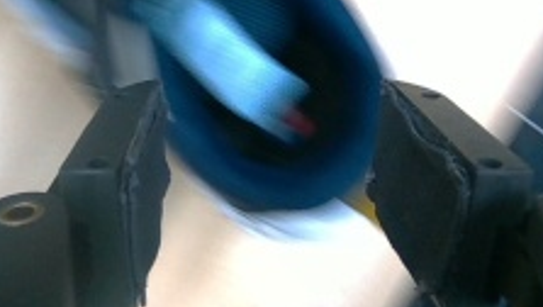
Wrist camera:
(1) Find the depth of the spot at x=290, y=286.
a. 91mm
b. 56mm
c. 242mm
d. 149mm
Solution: c
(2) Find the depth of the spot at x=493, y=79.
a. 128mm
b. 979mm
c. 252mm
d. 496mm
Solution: c
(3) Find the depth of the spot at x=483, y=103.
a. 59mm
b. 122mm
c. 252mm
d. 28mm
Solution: c
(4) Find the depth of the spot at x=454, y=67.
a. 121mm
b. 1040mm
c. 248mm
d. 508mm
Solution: c
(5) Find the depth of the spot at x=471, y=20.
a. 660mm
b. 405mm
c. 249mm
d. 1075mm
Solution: c
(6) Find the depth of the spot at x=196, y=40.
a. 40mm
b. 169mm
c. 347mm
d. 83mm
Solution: b
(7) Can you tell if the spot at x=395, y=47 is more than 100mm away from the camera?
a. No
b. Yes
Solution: b
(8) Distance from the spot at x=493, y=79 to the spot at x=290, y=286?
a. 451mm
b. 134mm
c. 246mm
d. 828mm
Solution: b
